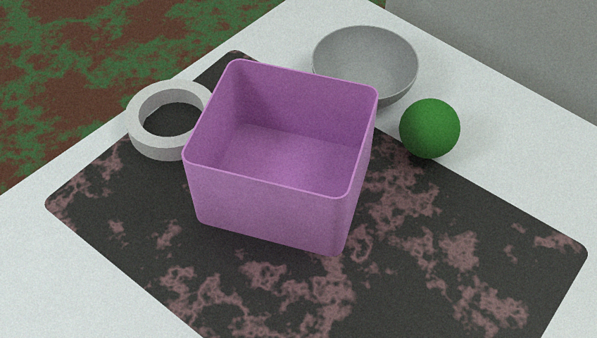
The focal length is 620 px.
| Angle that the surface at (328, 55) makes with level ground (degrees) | 59 degrees |
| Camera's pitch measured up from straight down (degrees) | 37 degrees |
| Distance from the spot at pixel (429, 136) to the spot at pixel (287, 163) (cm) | 16.1 cm |
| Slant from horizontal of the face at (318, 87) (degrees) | 90 degrees |
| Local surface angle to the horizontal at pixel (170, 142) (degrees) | 0 degrees |
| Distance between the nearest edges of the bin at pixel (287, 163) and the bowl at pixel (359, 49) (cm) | 3.0 cm |
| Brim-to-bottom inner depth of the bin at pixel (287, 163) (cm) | 10.3 cm |
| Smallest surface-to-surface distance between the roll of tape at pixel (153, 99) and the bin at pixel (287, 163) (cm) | 1.9 cm |
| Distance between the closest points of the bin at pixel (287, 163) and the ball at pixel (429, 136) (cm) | 3.3 cm |
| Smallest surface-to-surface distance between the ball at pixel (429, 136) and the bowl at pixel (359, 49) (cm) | 1.9 cm |
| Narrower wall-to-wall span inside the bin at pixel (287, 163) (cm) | 14.3 cm |
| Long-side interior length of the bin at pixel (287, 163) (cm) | 15.9 cm |
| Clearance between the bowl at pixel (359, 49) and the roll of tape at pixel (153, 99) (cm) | 12.0 cm |
